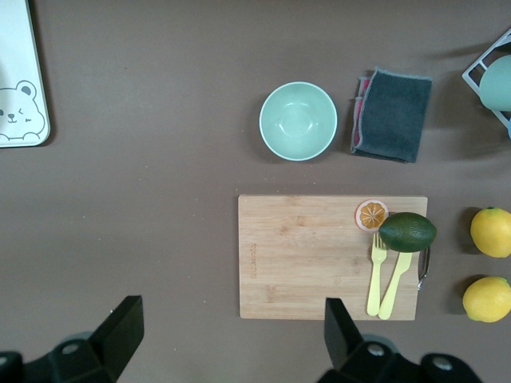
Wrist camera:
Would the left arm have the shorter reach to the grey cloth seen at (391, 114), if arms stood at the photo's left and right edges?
No.
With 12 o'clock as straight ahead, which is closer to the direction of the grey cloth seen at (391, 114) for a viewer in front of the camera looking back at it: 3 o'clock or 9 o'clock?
9 o'clock.
